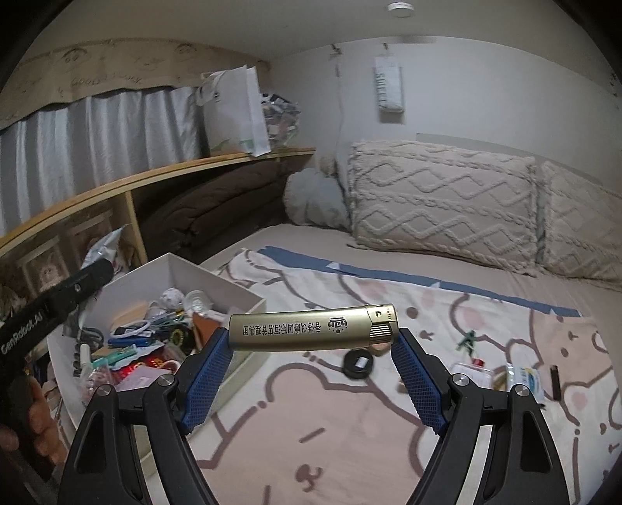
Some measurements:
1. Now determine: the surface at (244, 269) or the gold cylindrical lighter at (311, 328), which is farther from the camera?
the surface at (244, 269)
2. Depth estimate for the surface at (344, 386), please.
31.0 cm
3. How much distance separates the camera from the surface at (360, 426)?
24.7 cm
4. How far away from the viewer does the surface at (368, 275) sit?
54.3 cm
